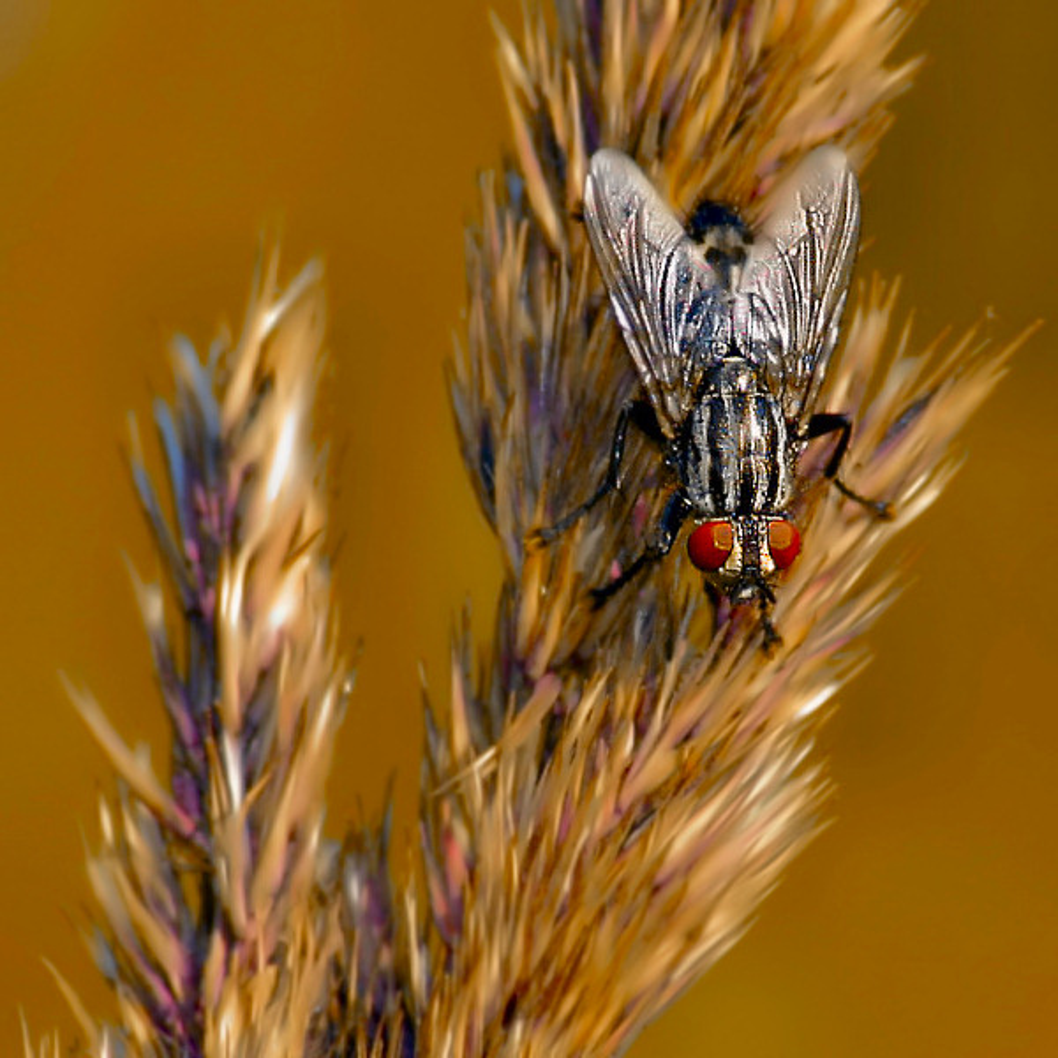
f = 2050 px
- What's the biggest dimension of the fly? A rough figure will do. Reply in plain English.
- The real-world length of the fly comes to approximately 1 cm.
